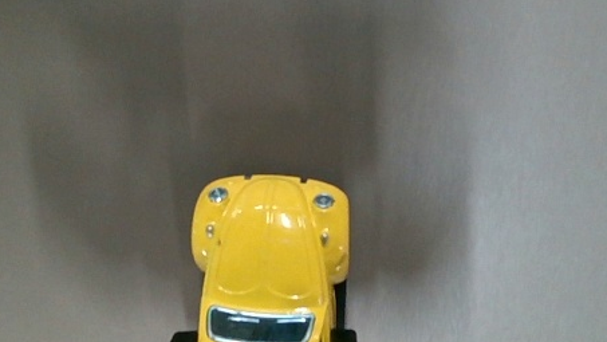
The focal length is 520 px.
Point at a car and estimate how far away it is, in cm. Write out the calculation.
Pixel: (265, 339)
Opposite edges: (198, 329), (330, 329)
Size in the image = 330 - 198 = 132 px
Real size ≈ 3.5 cm
Depth = focal length × real size / size in the image = 520 × 3.5 / 132 = 13.8 cm
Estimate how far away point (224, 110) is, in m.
0.161
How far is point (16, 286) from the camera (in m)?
0.178
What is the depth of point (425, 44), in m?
0.153
